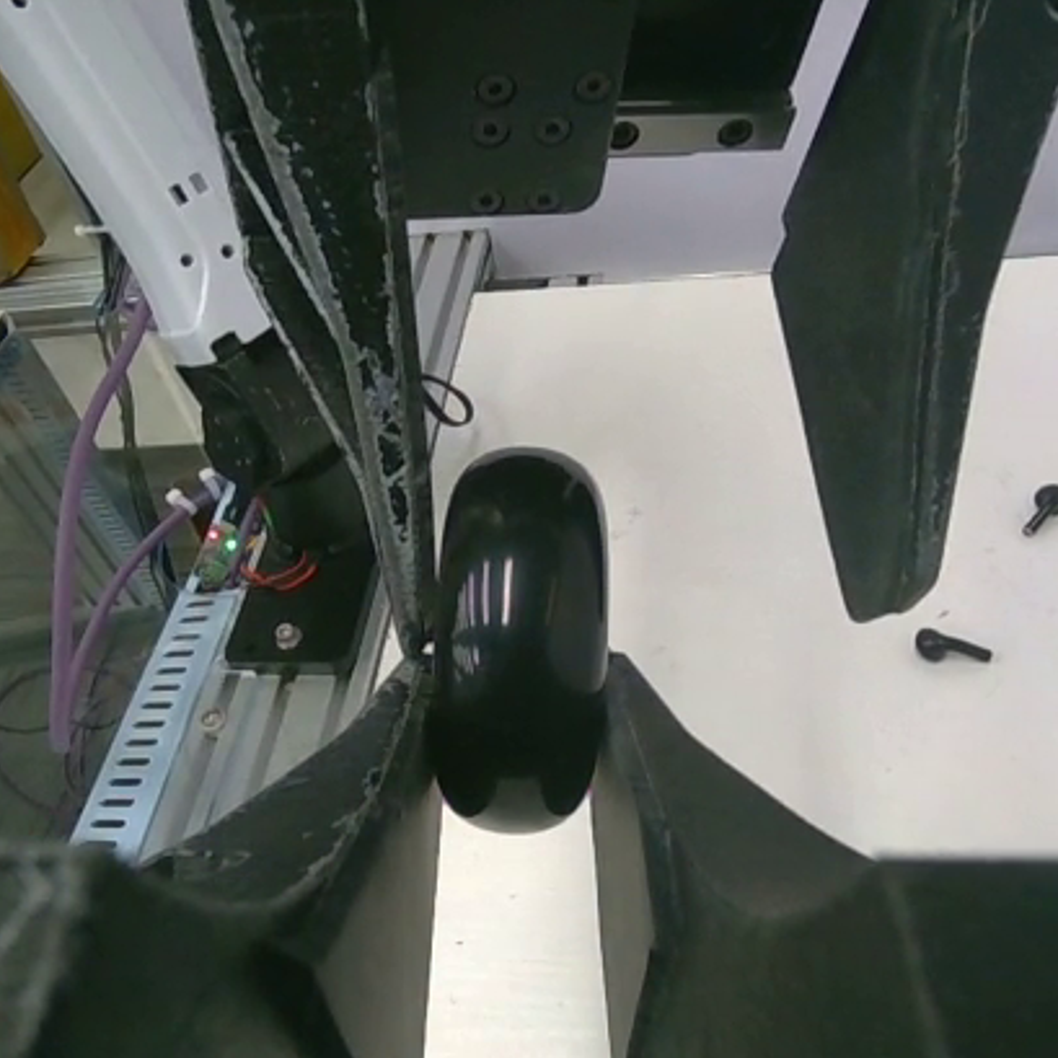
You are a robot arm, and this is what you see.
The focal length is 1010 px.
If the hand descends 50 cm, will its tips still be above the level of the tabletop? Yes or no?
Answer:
no
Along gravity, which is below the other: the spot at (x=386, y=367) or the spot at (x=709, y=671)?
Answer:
spot at (x=709, y=671)
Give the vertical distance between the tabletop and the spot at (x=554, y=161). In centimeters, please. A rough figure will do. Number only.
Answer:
32
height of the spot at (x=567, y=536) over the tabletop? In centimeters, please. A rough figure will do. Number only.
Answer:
31
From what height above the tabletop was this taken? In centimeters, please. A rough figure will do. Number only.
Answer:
39
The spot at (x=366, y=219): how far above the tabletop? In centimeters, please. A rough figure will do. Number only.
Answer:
34
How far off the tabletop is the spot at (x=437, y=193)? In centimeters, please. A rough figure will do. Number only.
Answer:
32
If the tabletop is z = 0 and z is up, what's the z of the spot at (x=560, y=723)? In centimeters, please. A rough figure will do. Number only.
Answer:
30
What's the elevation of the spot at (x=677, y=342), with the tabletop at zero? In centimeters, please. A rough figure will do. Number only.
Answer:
0
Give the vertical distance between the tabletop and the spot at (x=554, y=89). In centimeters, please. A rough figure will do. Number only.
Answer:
33
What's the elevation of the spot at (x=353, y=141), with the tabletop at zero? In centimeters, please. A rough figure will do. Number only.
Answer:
35
